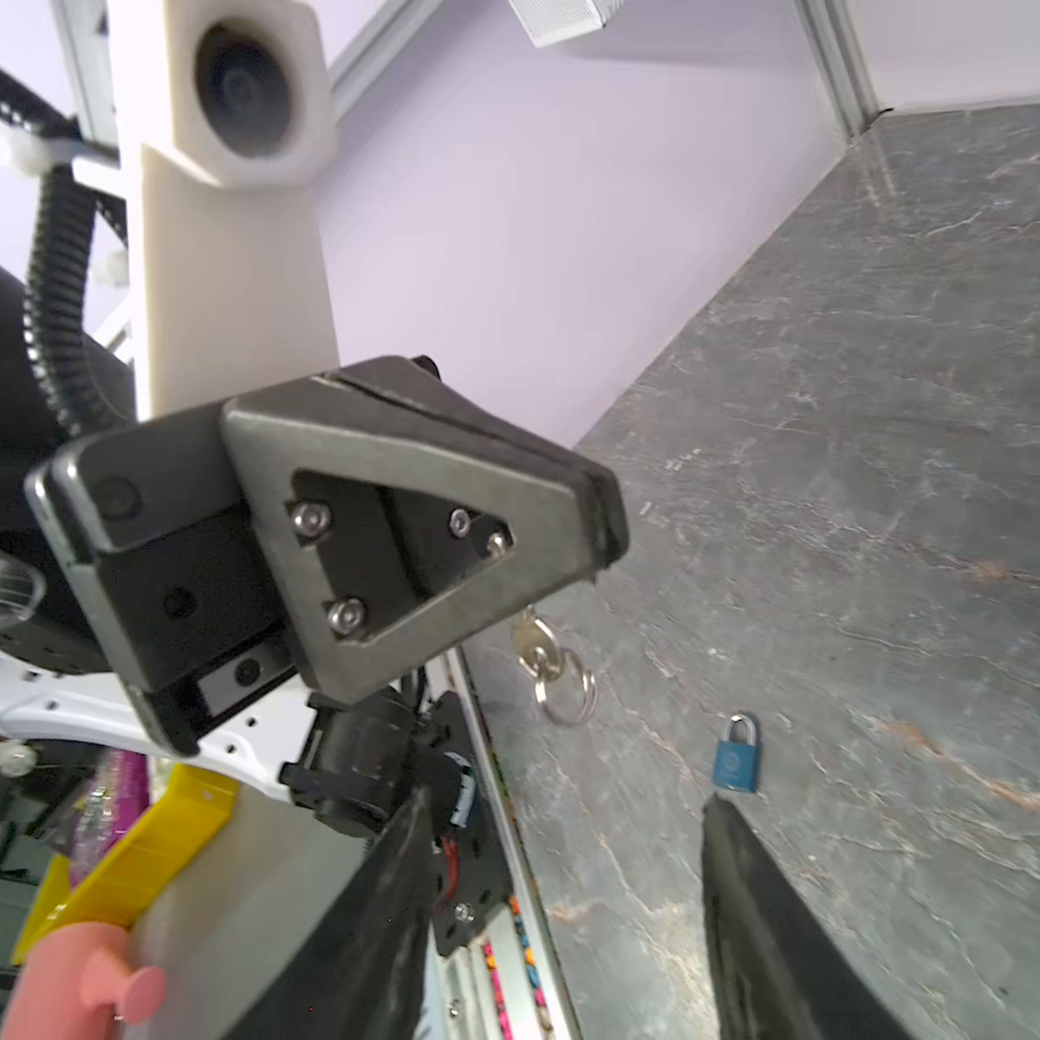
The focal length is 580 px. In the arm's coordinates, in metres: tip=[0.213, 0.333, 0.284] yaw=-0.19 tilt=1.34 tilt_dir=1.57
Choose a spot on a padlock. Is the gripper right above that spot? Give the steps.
Padlock: at (736, 764)
Where the gripper would land: (959, 1024)
Offset right in the picture ≈ -0.070 m
Offset up in the picture ≈ 0.118 m
Picture right, in the arm's axes = (cos(yaw), sin(yaw)) = (cos(-0.19), sin(-0.19)) = (0.982, -0.189)
Picture up, in the arm's axes = (-sin(yaw), cos(yaw)) = (0.189, 0.982)
Move = offset right × picture right + offset up × picture up = -0.070 × (0.982, -0.189) + 0.118 × (0.189, 0.982) = (-0.046, 0.129) m
New position = tip + move = (0.213, 0.333) + (-0.046, 0.129) = (0.167, 0.462) m
Length of the move = √((-0.046)² + 0.129²) = 0.137 m
Lined up (within 0.02 m)? 0.137 ≥ 0.02, so no
